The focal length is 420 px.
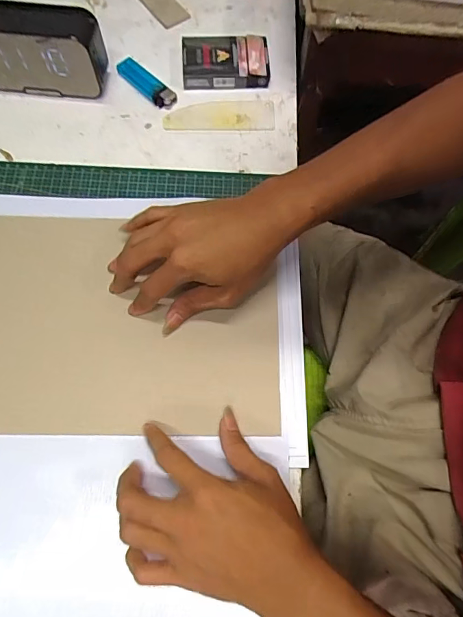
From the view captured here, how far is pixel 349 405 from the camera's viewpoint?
46.4 centimetres

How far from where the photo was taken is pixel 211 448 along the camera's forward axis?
336mm

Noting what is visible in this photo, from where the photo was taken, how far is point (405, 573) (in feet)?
1.208

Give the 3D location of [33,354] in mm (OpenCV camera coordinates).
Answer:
(-178, 43, 376)

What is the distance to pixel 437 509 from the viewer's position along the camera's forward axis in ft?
1.290

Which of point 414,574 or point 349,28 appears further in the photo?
point 349,28

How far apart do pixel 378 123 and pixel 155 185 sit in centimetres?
22.4

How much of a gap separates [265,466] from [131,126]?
403mm

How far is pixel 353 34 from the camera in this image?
442 mm

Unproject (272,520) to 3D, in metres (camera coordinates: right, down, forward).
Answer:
(0.028, 0.141, 0.267)

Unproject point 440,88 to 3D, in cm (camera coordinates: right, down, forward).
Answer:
(17.6, -18.3, 37.0)

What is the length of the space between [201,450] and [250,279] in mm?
147

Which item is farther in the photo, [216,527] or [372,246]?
[372,246]

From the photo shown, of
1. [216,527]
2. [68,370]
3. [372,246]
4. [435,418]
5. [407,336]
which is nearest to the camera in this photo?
[216,527]

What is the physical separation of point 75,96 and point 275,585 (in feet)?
1.737

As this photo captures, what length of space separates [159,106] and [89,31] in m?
0.094

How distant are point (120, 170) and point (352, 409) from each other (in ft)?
1.199

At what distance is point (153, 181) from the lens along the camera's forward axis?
0.460 metres

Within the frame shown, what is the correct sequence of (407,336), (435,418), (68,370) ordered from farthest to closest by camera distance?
(407,336), (435,418), (68,370)

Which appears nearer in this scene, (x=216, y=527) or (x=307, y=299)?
(x=216, y=527)

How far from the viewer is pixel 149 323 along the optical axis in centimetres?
38.1

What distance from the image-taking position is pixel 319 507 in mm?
438

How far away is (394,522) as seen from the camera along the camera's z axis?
397mm
